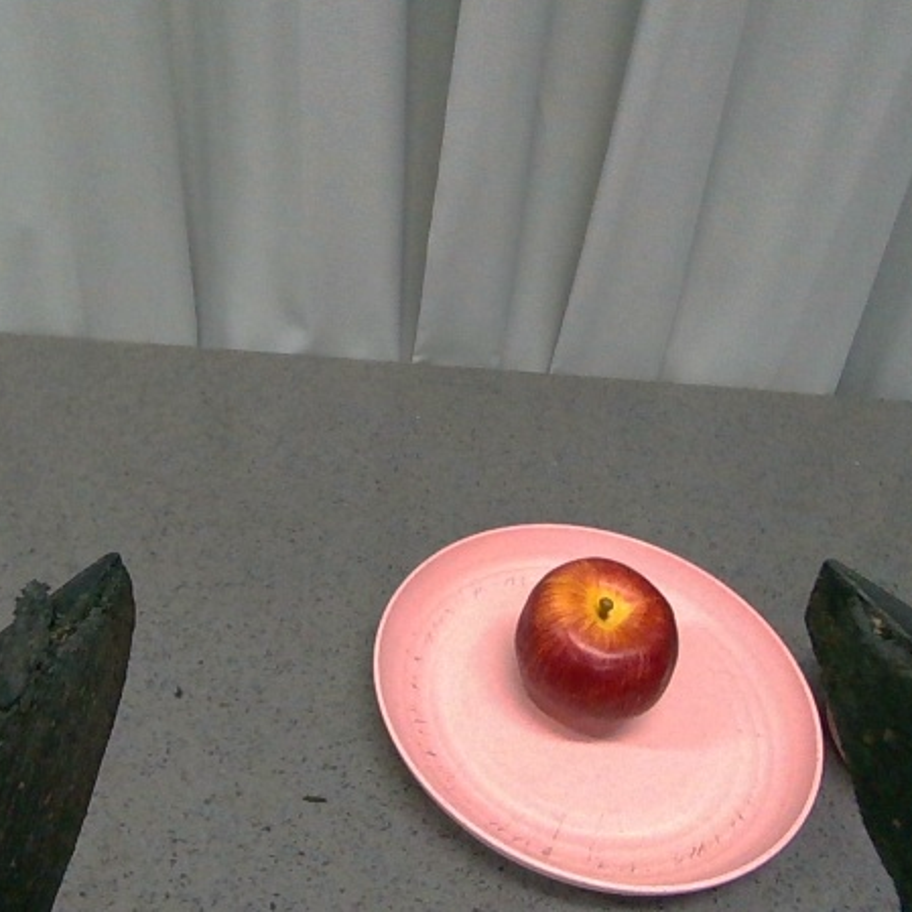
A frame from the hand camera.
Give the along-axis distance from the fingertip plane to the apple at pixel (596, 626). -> approx. 20.8 cm
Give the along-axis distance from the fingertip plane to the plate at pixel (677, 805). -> approx. 16.4 cm
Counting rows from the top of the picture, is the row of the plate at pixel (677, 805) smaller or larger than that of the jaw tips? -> larger
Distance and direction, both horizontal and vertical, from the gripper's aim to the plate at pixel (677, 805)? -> right 12.7 cm, down 27.6 cm
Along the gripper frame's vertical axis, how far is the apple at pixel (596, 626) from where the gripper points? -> down 20.3 cm
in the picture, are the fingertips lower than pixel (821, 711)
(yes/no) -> no
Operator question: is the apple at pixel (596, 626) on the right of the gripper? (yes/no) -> yes
